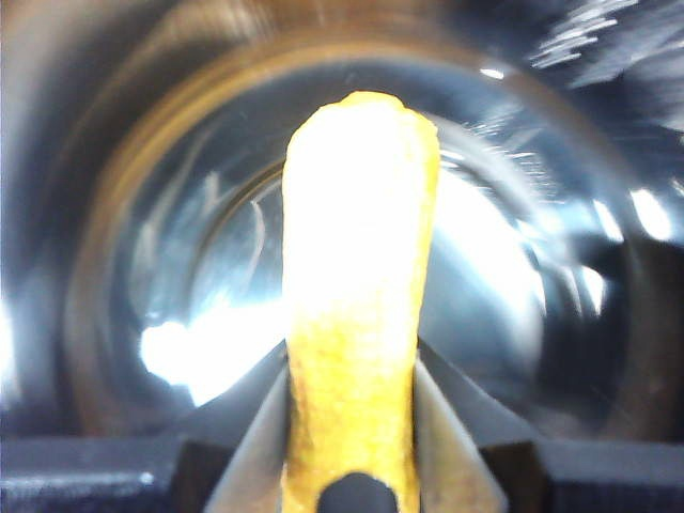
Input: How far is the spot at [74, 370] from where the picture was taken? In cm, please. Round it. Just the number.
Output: 16
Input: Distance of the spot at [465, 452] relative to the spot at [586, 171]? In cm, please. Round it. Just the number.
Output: 14
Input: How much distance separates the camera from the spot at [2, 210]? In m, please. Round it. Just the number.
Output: 0.13
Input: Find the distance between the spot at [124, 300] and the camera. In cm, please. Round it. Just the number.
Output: 18
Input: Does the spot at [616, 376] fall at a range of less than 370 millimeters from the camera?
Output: Yes
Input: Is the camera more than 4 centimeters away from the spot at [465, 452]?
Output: Yes
